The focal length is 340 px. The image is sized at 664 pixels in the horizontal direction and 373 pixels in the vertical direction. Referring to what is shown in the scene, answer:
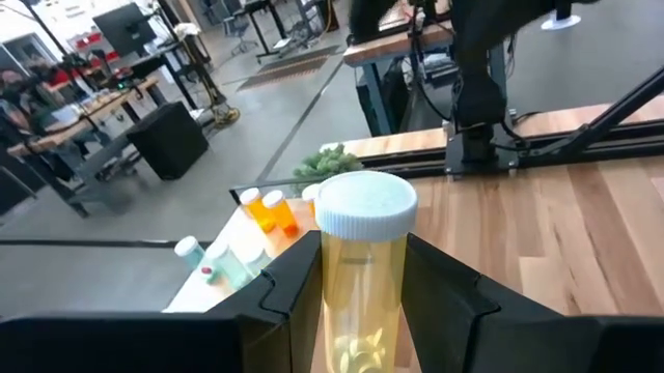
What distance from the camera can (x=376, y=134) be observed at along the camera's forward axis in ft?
7.074

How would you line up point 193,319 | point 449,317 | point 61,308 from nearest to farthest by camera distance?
point 193,319, point 449,317, point 61,308

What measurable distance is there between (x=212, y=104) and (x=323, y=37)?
2320 millimetres

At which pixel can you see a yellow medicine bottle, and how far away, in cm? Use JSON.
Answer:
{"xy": [357, 275], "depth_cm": 8.9}

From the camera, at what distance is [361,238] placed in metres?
0.084

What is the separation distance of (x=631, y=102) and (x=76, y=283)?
3.069 metres

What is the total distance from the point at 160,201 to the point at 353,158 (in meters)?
2.825

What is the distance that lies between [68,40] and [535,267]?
4676 mm

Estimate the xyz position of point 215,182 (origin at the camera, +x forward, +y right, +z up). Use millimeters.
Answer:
(2884, -1022, 56)

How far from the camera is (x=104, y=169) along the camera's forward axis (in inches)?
132.85

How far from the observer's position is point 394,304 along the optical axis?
0.097m

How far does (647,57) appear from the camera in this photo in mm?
2248

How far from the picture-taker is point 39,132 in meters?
2.937

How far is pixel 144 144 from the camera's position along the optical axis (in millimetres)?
3076

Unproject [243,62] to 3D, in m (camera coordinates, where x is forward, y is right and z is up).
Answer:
(5.565, -1.512, 2.108)

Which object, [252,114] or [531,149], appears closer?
[531,149]

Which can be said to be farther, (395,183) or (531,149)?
(531,149)

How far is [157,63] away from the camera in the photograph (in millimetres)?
3768
